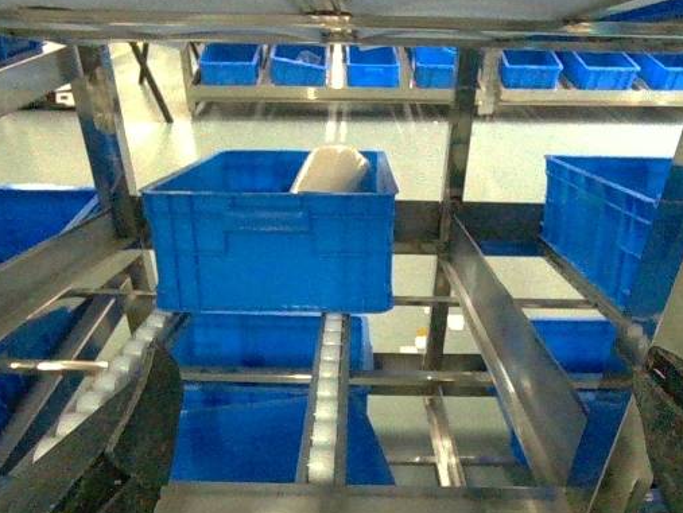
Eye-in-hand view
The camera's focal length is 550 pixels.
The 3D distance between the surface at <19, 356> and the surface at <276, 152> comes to 55.4 centimeters.
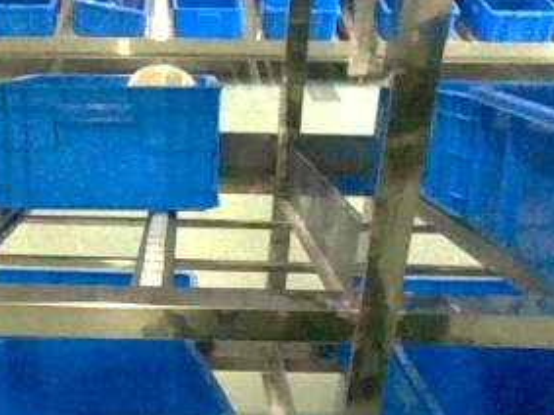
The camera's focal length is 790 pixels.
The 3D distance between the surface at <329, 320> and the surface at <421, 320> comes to 9.0 centimeters.
